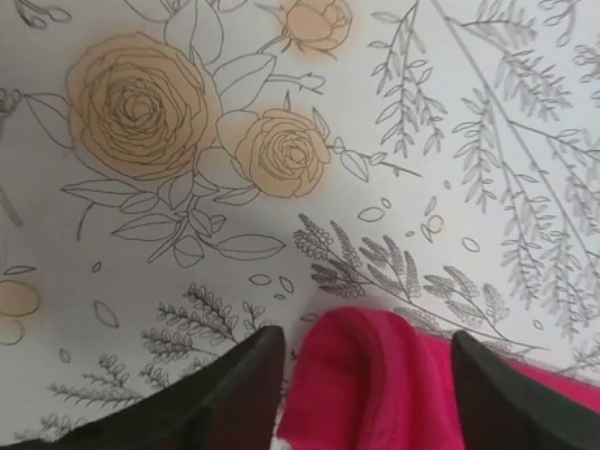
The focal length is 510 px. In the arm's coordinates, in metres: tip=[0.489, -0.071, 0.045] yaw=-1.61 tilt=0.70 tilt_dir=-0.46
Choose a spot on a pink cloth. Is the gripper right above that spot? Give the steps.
Pink cloth: pixel (371, 419)
Where the gripper would land: (346, 323)
Gap right in the picture ~ 0.005 m
Gap up in the picture ~ -0.029 m
Picture right, in the arm's axes = (cos(yaw), sin(yaw)) = (cos(-1.61), sin(-1.61)) = (-0.039, -0.999)
Picture up, in the arm's axes = (-sin(yaw), cos(yaw)) = (0.999, -0.039)
Move = gap right * picture right + gap up * picture up = 0.005 * (-0.039, -0.999) + (-0.029) * (0.999, -0.039) = (-0.029, -0.004) m
New position = tip + move = (0.489, -0.071) + (-0.029, -0.004) = (0.460, -0.075) m
Distance to move = sqrt((-0.029)**2 + (-0.004)**2) = 0.029 m
Lined up (within 0.02 m)? 0.029 >= 0.02, so no
